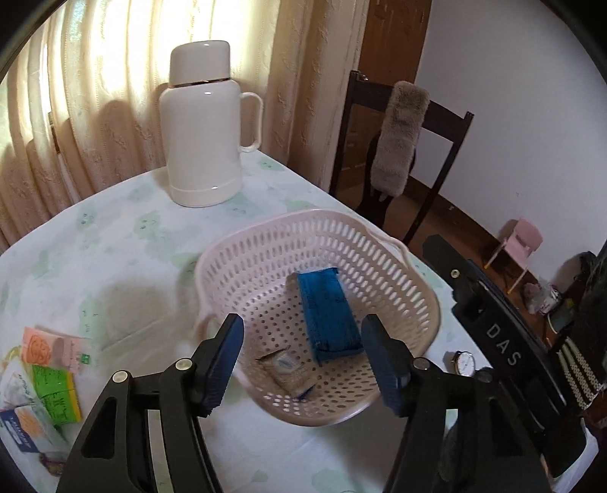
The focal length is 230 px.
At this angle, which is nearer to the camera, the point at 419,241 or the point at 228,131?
the point at 228,131

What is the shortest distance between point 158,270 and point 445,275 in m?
0.281

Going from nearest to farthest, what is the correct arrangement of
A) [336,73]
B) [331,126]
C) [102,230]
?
[102,230] → [336,73] → [331,126]

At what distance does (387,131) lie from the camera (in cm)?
57.7

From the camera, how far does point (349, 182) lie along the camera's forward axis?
6.043 feet

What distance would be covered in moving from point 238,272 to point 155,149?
29.85 inches

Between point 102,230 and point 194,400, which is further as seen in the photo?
point 102,230

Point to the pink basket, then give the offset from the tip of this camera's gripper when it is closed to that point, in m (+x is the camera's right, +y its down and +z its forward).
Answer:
(398, 243), offset (0.092, -0.048, 0.077)

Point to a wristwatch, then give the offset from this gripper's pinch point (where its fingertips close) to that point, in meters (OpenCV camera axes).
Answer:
(465, 362), offset (0.176, 0.079, 0.057)

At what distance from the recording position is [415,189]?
1981mm

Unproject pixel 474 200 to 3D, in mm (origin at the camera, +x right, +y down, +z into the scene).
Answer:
(1487, -491, 1573)

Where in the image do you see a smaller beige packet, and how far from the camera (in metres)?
(292,376), 0.170 metres

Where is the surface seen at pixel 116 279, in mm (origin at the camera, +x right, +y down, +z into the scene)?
(-227, 27, 218)

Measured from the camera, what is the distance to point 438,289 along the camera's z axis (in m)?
0.274

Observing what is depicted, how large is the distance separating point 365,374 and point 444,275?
0.098 metres

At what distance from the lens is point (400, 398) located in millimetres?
63

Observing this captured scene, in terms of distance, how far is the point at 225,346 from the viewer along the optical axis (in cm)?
8.8

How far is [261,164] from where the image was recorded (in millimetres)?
440

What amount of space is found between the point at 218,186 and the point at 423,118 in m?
0.594

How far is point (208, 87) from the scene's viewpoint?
0.712 ft
